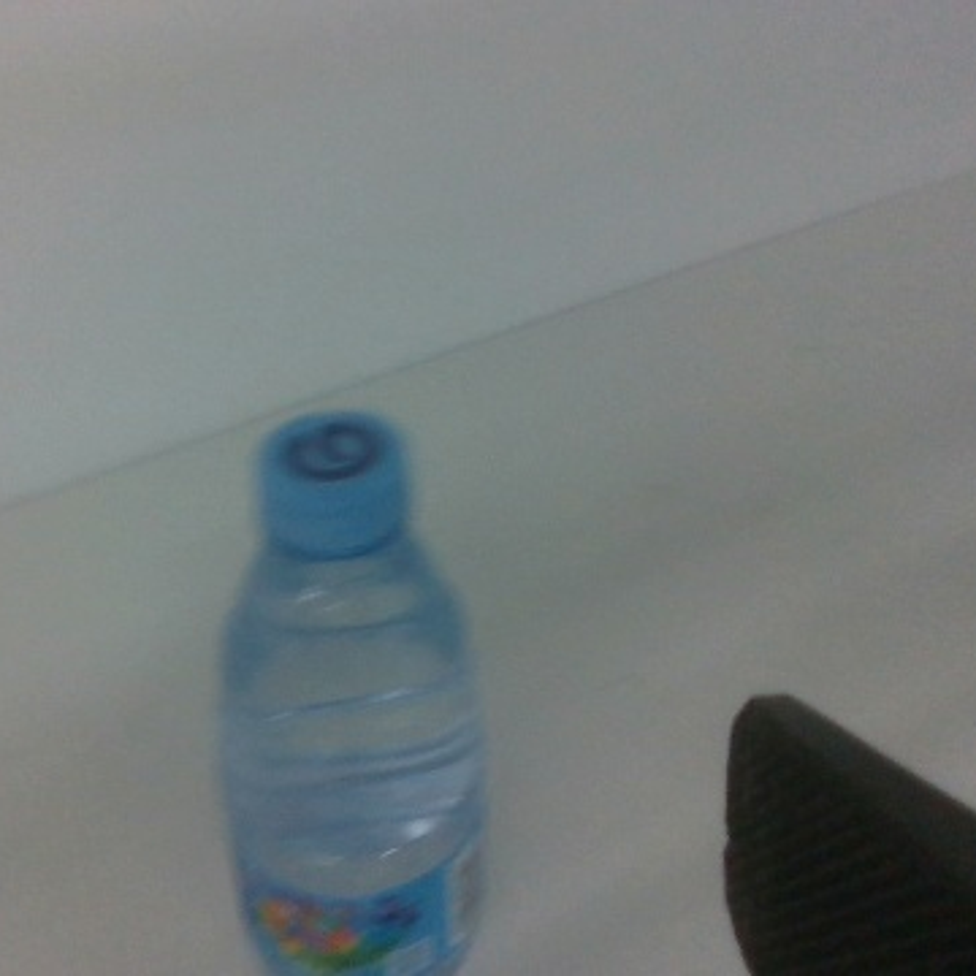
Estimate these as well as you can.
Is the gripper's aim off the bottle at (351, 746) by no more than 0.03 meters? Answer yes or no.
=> No.
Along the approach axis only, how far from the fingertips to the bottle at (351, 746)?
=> To be level with the bottle at (351, 746), the gripper must still advance 0.135 meters.
